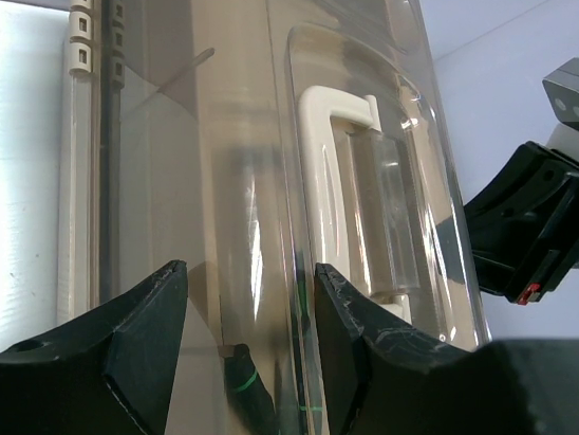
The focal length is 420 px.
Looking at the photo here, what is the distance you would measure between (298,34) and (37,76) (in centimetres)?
22.8

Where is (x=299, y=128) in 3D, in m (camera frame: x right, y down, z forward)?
(0.004, -0.038, 0.180)

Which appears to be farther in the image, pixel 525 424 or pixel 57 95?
pixel 57 95

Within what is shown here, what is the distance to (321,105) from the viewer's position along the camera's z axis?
191 millimetres

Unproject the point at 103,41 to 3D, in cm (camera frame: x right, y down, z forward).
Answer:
(-10.6, -10.0, 23.0)

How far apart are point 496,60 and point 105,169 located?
74.5 centimetres

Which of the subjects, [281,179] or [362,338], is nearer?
[362,338]

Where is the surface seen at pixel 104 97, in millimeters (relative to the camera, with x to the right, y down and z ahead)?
(-103, -67, 226)

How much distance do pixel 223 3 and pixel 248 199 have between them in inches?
3.36

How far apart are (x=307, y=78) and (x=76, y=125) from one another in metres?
0.13

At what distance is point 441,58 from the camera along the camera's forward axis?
80.6 cm

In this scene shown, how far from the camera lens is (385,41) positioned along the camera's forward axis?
0.26 metres

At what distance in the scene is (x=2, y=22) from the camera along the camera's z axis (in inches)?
11.75

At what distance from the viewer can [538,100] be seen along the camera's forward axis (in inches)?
28.32

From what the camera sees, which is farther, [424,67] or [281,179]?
[424,67]

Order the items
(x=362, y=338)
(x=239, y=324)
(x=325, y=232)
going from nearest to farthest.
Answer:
1. (x=362, y=338)
2. (x=239, y=324)
3. (x=325, y=232)

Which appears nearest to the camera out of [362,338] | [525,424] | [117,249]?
[525,424]

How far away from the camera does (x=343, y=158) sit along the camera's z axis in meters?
0.20

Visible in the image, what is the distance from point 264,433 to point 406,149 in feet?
0.55

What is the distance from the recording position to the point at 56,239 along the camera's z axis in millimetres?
289

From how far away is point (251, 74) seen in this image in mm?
168

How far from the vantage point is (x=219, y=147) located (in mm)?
158

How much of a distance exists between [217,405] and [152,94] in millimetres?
138
